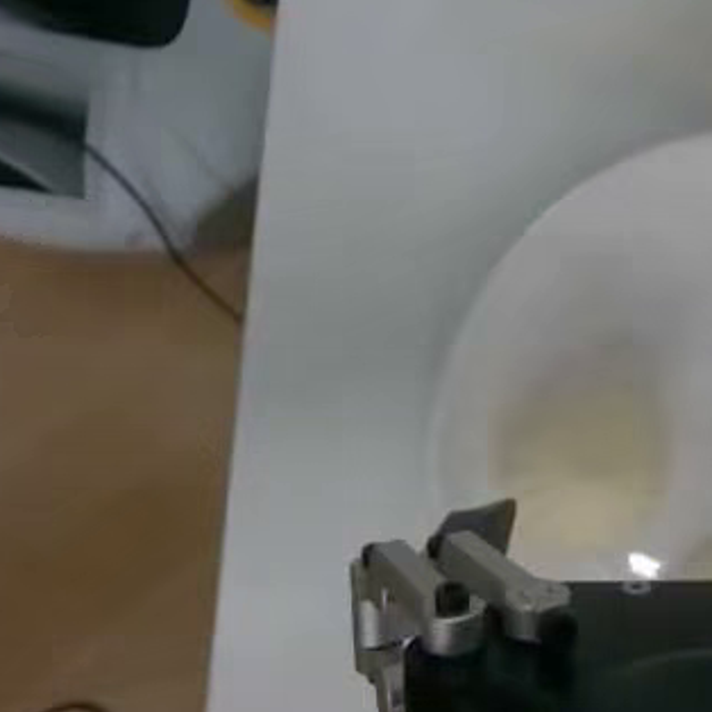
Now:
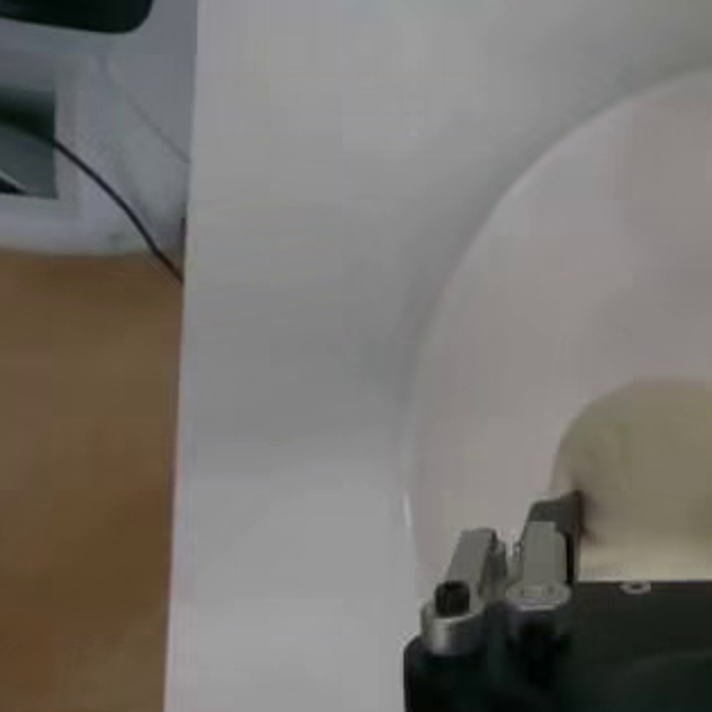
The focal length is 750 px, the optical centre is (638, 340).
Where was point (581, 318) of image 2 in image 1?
[584, 337]
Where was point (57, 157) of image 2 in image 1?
[87, 160]
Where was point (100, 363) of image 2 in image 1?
[107, 354]
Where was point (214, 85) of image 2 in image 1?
[287, 129]
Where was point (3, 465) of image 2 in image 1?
[6, 449]
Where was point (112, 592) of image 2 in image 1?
[105, 576]
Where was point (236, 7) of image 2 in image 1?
[309, 66]
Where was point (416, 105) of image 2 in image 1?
[454, 153]
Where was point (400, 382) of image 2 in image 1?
[429, 384]
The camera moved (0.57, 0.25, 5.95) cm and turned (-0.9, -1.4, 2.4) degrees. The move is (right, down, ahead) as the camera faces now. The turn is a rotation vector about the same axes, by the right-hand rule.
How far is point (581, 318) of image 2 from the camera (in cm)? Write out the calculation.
In image 1: (584, 337)
Lens distortion: small
With the camera's turn undone = (584, 337) rotated by (0.9, 1.4, -2.4) degrees = (602, 327)
Disparity in x = 602 - 581 = 21 px
Pixels from centre = 602 - 638 = -36 px
Depth = (focal length * move right - pixels from centre * move ahead) / disparity = (750 * 0.57 - (-36) * 5.95) / 21 = (427.5 - (-214.2)) / 21 = 641.7 / 21 = 30.6 cm
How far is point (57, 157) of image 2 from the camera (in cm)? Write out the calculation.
In image 1: (87, 160)
Lens distortion: too large to triangulate
Depth by eye ~ 74.9 cm
